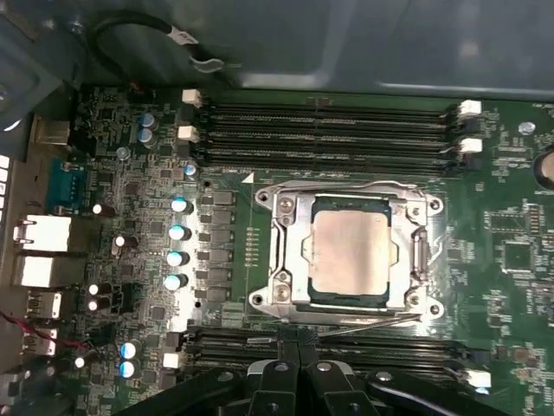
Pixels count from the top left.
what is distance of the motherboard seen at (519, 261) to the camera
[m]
The depth is 0.186 m.
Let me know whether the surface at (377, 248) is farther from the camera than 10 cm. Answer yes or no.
yes
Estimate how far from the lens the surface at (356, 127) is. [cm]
19.3 cm or so.
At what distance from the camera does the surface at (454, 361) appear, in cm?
About 17.3 cm.
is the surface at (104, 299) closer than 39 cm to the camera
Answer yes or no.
yes
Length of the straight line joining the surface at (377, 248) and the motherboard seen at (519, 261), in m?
My estimate is 0.081 m.
